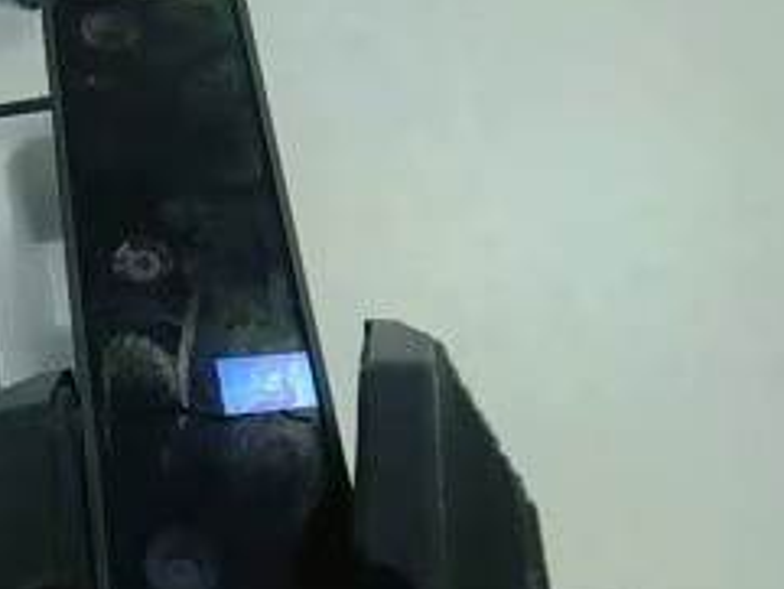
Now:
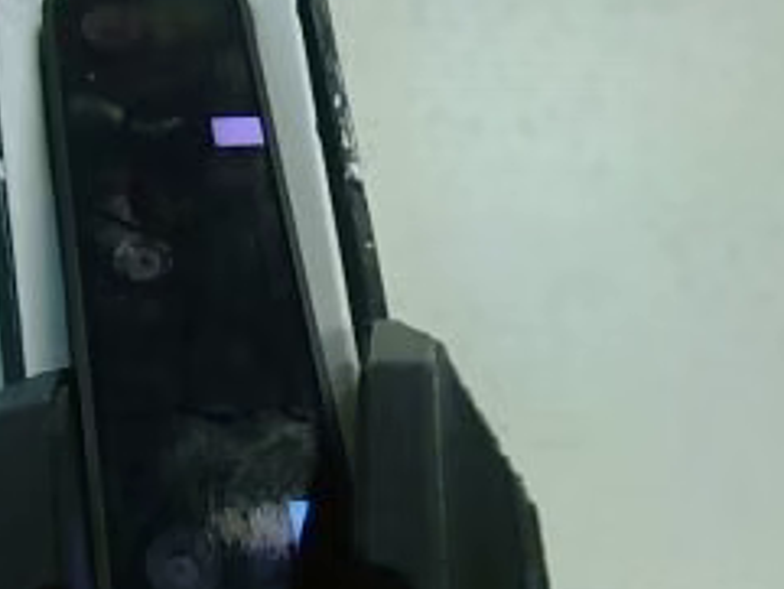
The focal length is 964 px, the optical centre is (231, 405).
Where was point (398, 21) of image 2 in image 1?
[306, 140]
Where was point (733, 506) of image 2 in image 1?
[638, 520]
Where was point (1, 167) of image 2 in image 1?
out of view
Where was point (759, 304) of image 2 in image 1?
[642, 344]
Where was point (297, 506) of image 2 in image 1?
moved
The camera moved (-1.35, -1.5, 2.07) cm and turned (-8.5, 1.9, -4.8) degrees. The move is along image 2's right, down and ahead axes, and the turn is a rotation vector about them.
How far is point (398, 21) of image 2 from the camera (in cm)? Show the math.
Same point in image 1: (306, 140)
Lens distortion: small
Corrected for the turn = (306, 140) rotated by (8.5, -1.9, 4.8) degrees = (306, -14)
Disparity in x = 306 − 398 = -92 px
Pixels from centre = 306 − 231 = 75 px
Depth = (focal length × move right − pixels from centre × move ahead) / disparity = (964 × (-1.35) − 75 × 2.07) / (-92) = (-1301.4 − 155.25) / (-92) = -1456.65 / (-92) = 15.8 cm
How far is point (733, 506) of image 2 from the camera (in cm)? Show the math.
Same point in image 1: (638, 520)
Lens distortion: small
Corrected for the turn = (638, 520) rotated by (8.5, -1.9, 4.8) degrees = (593, 408)
Disparity in x = 593 − 733 = -140 px
Pixels from centre = 593 − 231 = 362 px
Depth = (focal length × move right − pixels from centre × move ahead) / disparity = (964 × (-1.35) − 362 × 2.07) / (-140) = (-1301.4 − 749.34) / (-140) = -2050.74 / (-140) = 14.6 cm
